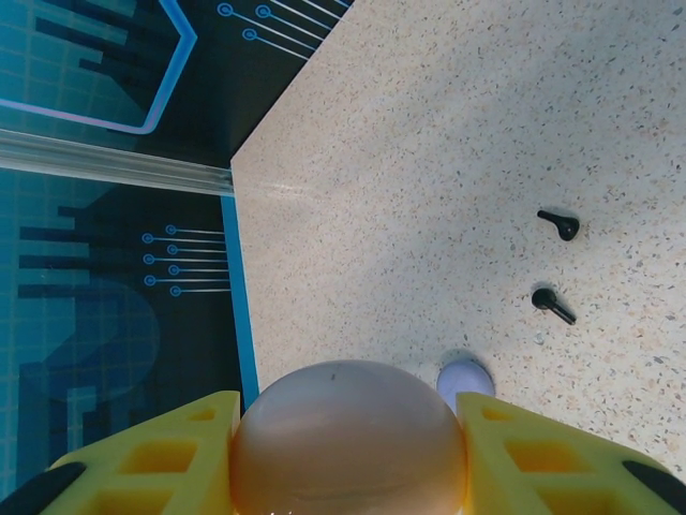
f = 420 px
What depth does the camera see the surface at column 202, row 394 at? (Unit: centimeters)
66.8 cm
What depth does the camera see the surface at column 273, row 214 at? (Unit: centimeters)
62.3 cm
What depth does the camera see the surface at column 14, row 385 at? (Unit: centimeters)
53.5 cm
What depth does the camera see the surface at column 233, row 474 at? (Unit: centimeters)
7.3 cm
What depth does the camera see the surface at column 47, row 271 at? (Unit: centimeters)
59.7 cm
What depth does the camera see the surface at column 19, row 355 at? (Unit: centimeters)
54.7 cm
